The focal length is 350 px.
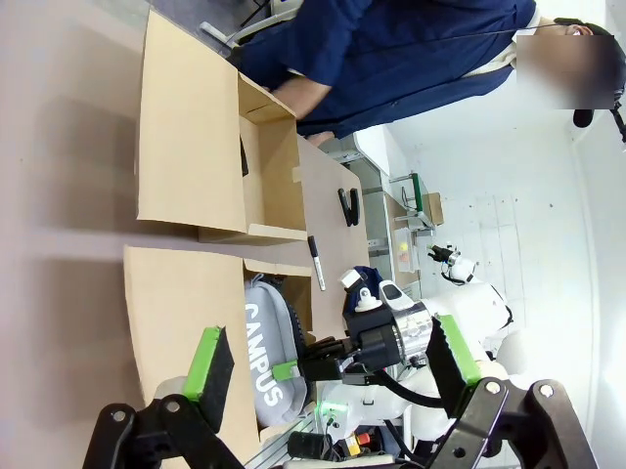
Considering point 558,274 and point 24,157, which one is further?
point 558,274

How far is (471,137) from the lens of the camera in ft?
11.630

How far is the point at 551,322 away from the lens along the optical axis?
2.906 metres

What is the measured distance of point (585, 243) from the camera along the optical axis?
9.216 ft

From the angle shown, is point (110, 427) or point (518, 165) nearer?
point (110, 427)

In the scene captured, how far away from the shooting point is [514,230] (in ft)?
10.598

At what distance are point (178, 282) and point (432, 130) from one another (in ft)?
12.183

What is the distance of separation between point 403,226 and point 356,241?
121.3 centimetres

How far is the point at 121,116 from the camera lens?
376mm

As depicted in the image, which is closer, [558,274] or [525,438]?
[525,438]

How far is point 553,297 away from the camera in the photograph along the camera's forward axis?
292.8cm

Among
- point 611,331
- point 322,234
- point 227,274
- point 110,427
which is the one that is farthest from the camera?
point 611,331

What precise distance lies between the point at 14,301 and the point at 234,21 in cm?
221.5

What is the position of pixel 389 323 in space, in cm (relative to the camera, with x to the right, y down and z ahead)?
(10.6, 11.6, 47.3)

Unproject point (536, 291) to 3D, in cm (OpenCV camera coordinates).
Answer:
(223.0, 51.9, 303.3)

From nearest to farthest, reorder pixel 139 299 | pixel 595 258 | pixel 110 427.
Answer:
pixel 110 427, pixel 139 299, pixel 595 258

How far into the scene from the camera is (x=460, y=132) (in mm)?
3486

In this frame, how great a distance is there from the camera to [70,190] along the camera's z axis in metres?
0.309

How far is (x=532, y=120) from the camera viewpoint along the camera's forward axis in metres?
3.093

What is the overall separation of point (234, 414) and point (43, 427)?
0.689 feet

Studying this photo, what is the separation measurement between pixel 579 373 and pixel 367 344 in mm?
3606

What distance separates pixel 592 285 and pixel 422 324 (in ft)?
11.404

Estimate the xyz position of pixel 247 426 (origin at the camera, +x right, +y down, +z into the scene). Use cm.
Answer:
(-7.7, 22.2, 37.7)
